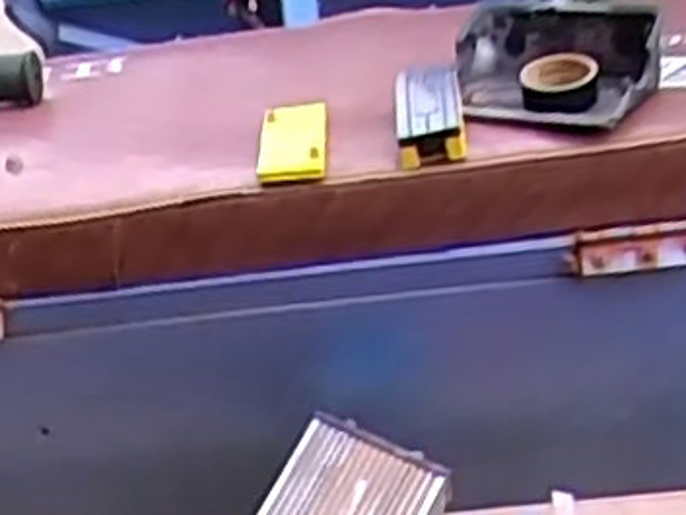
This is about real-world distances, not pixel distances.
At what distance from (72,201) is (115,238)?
0.103 feet

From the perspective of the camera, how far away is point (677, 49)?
2.584 ft

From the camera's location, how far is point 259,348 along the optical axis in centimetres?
72.4

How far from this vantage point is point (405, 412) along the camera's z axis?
0.756 meters

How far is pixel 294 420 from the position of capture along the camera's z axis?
75.7 cm

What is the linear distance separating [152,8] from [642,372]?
75.3 cm

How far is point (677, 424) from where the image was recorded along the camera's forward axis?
75.8 centimetres

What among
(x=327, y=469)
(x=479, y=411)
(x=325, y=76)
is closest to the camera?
(x=327, y=469)

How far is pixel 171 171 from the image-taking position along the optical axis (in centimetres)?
70.0

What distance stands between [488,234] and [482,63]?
0.136 meters

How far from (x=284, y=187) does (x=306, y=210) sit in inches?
0.71

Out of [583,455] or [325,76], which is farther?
[325,76]

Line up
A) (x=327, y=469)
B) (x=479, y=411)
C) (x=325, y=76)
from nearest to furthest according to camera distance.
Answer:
1. (x=327, y=469)
2. (x=479, y=411)
3. (x=325, y=76)

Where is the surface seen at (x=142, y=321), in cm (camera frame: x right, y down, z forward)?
(-11.6, 3.7, 71.0)

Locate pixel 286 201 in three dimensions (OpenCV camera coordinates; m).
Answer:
(-0.031, -0.031, 0.680)

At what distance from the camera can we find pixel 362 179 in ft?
2.230

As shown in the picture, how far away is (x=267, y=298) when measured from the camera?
706 millimetres

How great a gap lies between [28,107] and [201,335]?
0.235 m

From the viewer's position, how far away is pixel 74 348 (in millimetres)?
719

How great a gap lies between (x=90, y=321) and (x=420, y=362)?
19.6 cm

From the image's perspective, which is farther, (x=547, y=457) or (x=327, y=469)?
(x=547, y=457)

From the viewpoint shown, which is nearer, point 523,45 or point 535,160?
point 535,160

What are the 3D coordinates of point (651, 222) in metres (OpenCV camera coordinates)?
(0.171, -0.019, 0.692)
